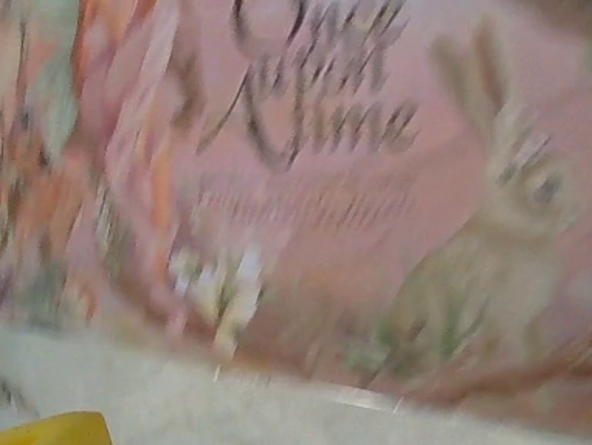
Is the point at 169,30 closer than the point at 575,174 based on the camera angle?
No

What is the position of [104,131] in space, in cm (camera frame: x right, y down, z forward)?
(-6.5, -3.1, 21.6)

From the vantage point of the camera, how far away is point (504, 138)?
0.14m

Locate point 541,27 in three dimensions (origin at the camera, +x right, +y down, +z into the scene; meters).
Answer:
(0.057, -0.046, 0.135)

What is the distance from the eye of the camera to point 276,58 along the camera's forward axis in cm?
17.7

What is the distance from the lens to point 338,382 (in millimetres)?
168

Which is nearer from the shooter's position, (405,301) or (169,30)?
(405,301)

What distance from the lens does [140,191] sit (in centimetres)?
20.8

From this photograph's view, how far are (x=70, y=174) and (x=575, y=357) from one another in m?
0.18

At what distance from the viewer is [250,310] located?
184 mm

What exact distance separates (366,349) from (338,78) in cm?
7.4

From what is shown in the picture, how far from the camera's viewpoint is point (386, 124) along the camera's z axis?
158mm

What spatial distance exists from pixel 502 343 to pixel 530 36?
0.07 meters

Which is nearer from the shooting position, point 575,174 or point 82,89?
point 575,174

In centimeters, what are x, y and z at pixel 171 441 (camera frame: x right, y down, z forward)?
(-6.3, 11.1, 32.0)

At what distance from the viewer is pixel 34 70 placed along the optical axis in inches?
9.20

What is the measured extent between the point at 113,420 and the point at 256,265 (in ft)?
0.67

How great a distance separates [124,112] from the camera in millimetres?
211

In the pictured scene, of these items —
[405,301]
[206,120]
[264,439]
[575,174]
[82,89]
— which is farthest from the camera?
[264,439]

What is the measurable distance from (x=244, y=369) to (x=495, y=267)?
0.08m

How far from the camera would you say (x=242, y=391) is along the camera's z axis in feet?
0.96

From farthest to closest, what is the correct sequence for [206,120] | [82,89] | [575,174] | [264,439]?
[264,439] → [82,89] → [206,120] → [575,174]

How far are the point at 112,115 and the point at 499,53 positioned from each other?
0.434ft
